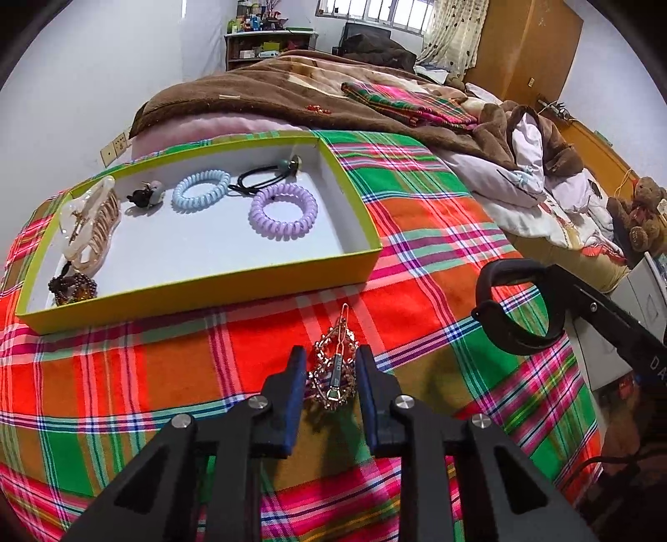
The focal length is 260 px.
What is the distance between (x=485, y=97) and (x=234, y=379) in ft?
6.642

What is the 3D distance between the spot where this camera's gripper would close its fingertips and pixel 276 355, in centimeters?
2.9

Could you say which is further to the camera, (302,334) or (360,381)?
(302,334)

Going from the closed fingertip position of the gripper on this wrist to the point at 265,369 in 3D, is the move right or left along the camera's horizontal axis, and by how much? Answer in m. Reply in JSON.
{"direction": "left", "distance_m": 0.034}

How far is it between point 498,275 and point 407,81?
1.632 meters

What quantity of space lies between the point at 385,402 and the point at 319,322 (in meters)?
0.075

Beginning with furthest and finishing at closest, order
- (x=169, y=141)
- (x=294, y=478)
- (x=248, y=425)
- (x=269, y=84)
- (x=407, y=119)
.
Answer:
(x=407, y=119) → (x=269, y=84) → (x=169, y=141) → (x=294, y=478) → (x=248, y=425)

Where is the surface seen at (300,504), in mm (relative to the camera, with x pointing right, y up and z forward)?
(-14, -104, 89)

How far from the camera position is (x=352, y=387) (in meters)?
0.123

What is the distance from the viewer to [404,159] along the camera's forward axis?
0.281 meters

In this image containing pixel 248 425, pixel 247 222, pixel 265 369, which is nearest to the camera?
pixel 248 425

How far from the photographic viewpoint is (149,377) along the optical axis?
0.370ft

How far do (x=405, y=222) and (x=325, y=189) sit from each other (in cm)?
7.5

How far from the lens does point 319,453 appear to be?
0.351 ft

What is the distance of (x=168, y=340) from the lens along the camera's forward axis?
0.414ft

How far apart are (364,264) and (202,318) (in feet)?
0.333

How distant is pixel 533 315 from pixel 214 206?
29.1 cm

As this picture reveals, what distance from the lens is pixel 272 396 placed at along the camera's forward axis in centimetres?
8.5

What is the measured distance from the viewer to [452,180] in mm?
275

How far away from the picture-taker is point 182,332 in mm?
131

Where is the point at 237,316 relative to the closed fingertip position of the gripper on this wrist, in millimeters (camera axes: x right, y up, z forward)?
(-53, 18, 12)

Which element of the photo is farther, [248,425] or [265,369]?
[265,369]

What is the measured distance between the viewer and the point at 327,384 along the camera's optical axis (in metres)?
0.121

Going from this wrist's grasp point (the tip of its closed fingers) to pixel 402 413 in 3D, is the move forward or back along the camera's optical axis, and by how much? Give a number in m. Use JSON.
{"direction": "back", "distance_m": 0.058}

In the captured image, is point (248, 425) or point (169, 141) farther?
point (169, 141)

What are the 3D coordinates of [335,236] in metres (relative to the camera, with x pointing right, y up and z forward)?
(0.005, 0.038, 0.187)

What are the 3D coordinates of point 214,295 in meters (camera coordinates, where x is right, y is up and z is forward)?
(-0.063, -0.004, 0.131)
